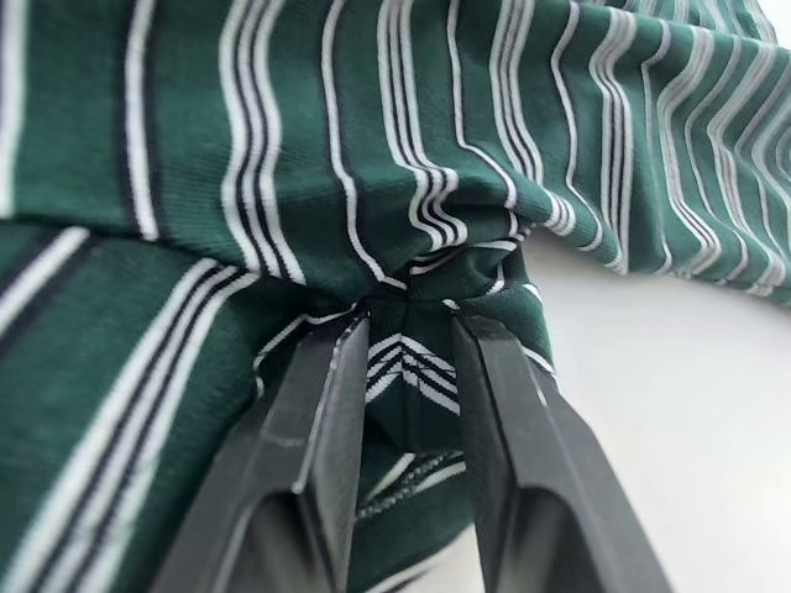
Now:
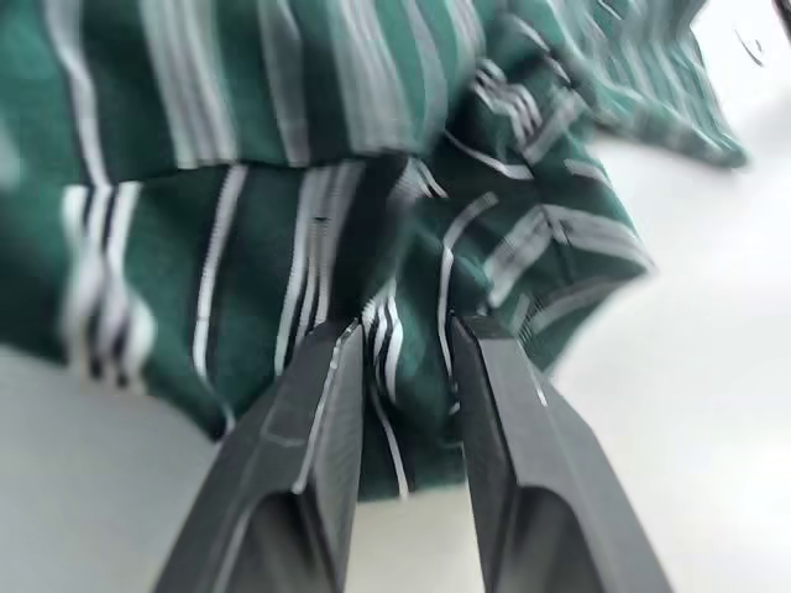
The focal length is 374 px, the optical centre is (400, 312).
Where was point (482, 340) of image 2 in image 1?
on the gripper
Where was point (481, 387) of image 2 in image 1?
on the gripper
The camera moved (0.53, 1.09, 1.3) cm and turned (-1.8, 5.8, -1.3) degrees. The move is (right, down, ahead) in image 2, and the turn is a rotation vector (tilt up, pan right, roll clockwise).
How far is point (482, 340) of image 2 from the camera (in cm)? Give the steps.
Match in image 1: it moves with the camera, so can't triangulate
Estimated depth: about 7.3 cm
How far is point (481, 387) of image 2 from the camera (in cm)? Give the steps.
Match in image 1: it moves with the camera, so can't triangulate
Estimated depth: about 6.4 cm
